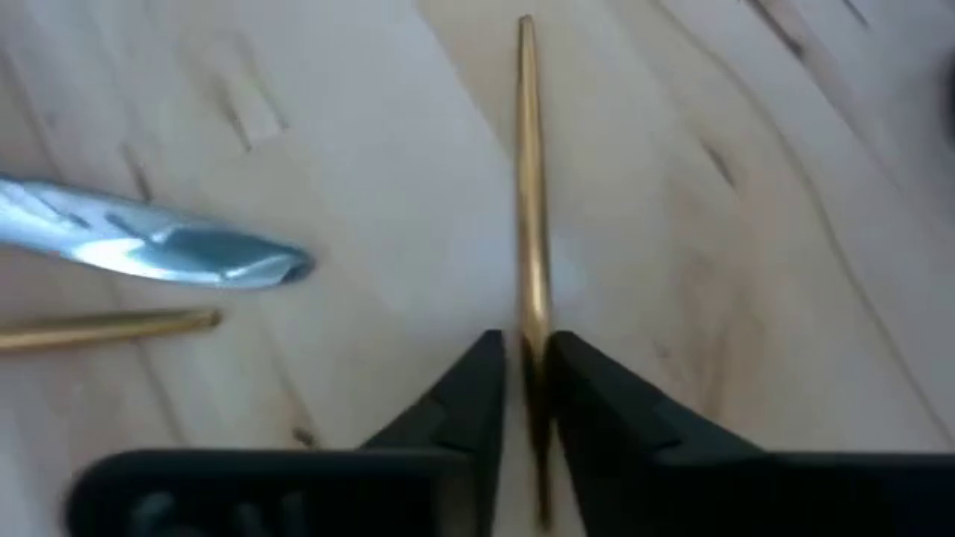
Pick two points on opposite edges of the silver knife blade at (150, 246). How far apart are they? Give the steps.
Physical size ≈ 1.3 cm
Opposite edges: (144, 276), (159, 208)
Size in the image = √((159 - 144)² + (276 - 208)²) = 70 px
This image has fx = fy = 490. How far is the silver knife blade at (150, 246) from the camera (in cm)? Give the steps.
Distance = focal length × physical size / size in the image = 490 × 1.3 / 70 = 9.1 cm
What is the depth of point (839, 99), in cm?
10.0
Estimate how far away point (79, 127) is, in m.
0.096
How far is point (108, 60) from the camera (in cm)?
9.7
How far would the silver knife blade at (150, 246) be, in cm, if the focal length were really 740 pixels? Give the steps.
Distance = focal length × physical size / size in the image = 740 × 1.3 / 70 = 13.7 cm
